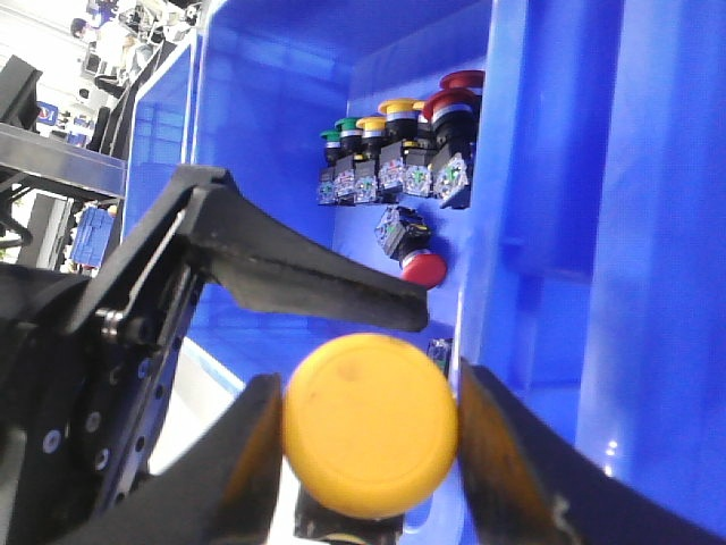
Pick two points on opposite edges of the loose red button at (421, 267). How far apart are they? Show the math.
Actual size ≈ 3.4 cm
Edges: (404, 261), (444, 276)
Size in pixels = √((444 − 404)² + (276 − 261)²) = 43 px
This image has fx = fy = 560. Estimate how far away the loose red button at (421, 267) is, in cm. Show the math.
Distance from the camera = focal length × actual size ÷ size in pixels = 560 × 3.4 ÷ 43 = 44.3 cm
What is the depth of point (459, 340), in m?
0.191
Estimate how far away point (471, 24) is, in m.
0.442
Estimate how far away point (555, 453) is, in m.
0.080
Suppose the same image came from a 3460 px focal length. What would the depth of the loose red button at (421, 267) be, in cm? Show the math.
Distance from the camera = focal length × actual size ÷ size in pixels = 3460 × 3.4 ÷ 43 = 273.6 cm
